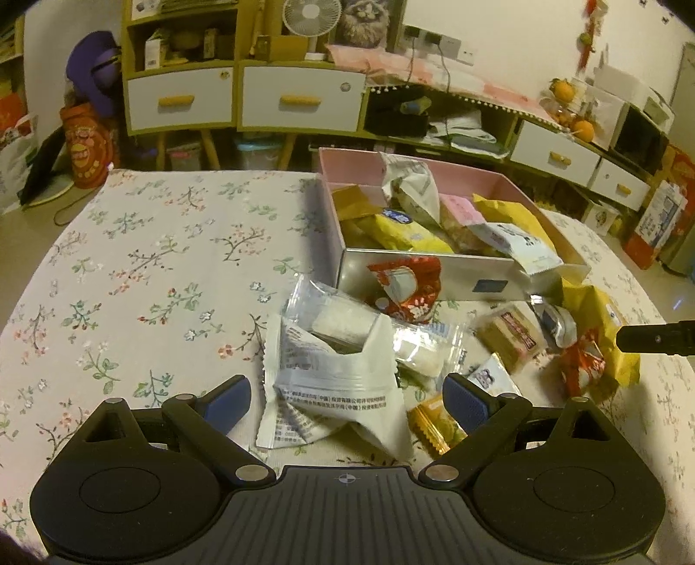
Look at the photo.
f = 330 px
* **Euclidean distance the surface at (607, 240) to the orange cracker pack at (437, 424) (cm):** 168.5
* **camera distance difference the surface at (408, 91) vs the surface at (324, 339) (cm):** 63.6
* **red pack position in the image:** (406, 287)
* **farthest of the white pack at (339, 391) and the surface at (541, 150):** surface at (541, 150)
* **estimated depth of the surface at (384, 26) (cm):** 85.4
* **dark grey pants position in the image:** Not visible.
